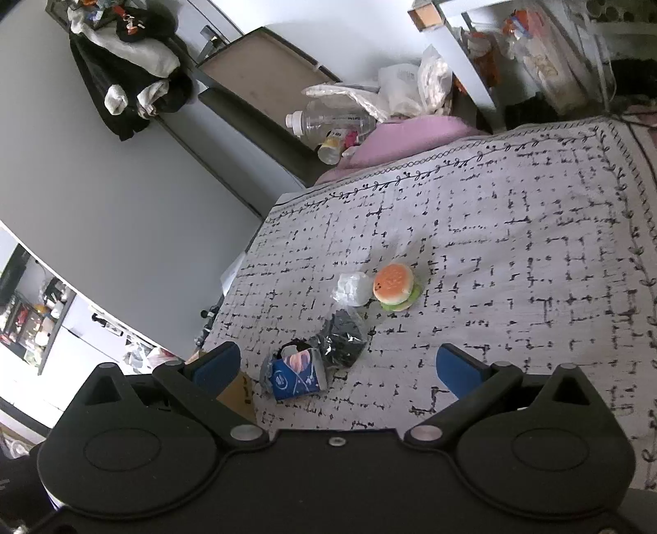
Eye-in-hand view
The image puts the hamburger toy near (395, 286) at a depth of 12.9 in.
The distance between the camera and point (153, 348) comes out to 56.9 in.
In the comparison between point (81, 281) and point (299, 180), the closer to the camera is point (299, 180).
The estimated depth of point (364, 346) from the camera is 13.6 in.
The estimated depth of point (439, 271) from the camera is 13.2 in.
